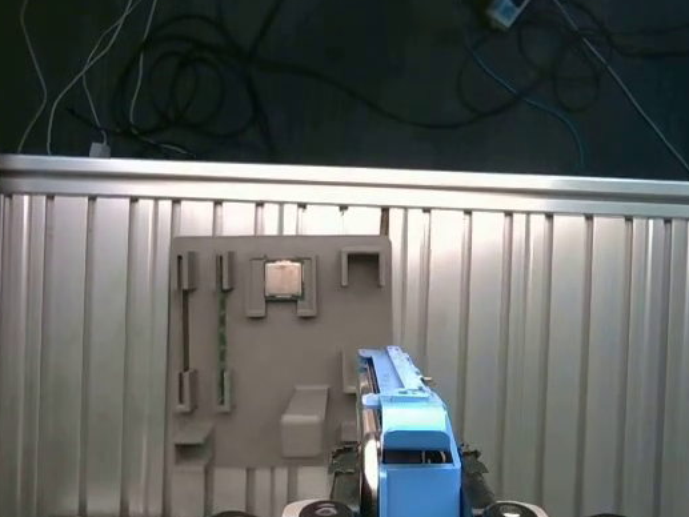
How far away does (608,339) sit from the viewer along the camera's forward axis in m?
0.499

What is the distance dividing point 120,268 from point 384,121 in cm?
95.1

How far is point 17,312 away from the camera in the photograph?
506 millimetres

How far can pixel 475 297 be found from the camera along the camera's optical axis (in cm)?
50.2

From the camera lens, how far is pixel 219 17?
135.1cm

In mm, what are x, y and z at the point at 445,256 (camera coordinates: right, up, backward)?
(98, 2, -504)

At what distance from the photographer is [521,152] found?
132.8 centimetres

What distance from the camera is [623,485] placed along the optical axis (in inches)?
19.41

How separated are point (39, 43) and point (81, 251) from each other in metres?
1.160

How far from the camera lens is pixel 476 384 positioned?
1.637 feet

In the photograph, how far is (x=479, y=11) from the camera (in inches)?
52.60

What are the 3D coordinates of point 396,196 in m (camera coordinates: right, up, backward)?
(0.050, 0.059, -0.507)

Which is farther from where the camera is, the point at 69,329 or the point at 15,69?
the point at 15,69

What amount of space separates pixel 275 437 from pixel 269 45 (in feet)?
3.631

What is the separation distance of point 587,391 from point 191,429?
0.376 metres

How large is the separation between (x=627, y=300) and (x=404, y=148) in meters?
0.897

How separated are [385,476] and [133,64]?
4.769ft

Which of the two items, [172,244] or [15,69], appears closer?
[172,244]

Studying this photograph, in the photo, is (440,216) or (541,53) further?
(541,53)

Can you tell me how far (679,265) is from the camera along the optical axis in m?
0.501

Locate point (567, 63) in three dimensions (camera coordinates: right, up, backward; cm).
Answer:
(56.9, 49.9, -133.3)
